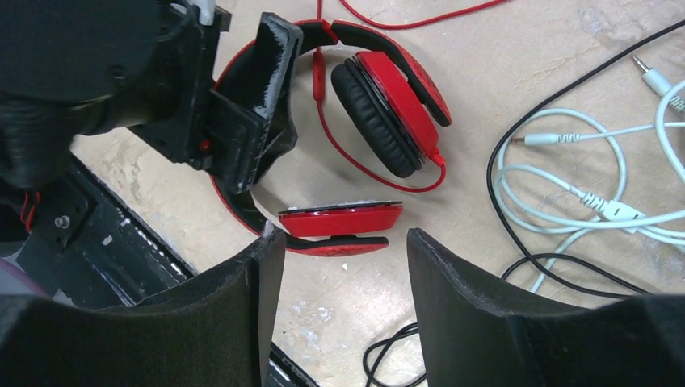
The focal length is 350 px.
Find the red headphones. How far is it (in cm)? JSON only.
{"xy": [384, 96], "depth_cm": 21.2}
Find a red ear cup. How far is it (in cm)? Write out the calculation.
Position in the image: (358, 218)
Edge pixels: (283, 226), (400, 214)
Apparent span = sqrt((400 - 283)^2 + (226 - 214)^2) = 118 px
Physical span: about 7.5 cm
Depth = focal length * physical span / apparent span = 350 * 7.5 / 118 = 22.2 cm
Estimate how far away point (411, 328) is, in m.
0.281
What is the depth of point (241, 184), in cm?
20.6
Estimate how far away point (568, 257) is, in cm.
24.7
